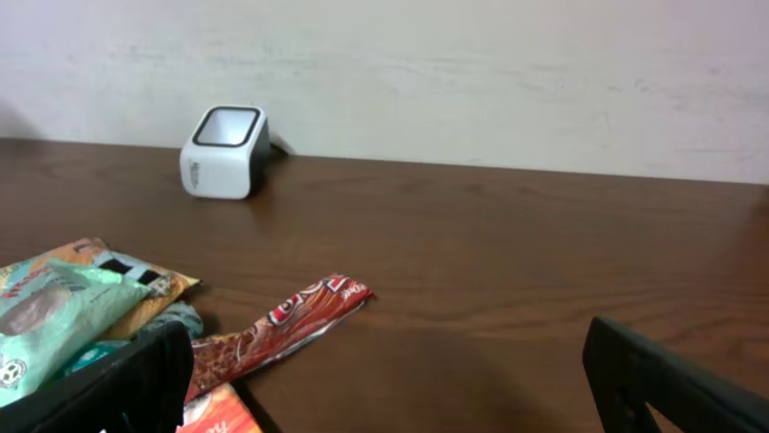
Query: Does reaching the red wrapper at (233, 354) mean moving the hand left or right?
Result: To grasp the red wrapper, the jaws have to slide left.
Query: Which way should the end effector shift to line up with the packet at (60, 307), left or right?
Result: Measured against the claw, the packet at (60, 307) lies left.
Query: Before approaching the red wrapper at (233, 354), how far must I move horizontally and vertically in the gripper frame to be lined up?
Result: The in-plane displacement from the gripper axis to the red wrapper at (233, 354) amounts to 96 millimeters to the left and 115 millimeters down.
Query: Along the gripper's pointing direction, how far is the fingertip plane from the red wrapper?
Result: Depth-wise, along the approach, the red wrapper lies in front of the fingers by 118 millimeters.
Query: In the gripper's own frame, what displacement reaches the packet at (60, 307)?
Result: Measured from the fingertips in the end effector's frame, the packet at (60, 307) lies 210 millimeters to the left, 88 millimeters down and 131 millimeters forward.
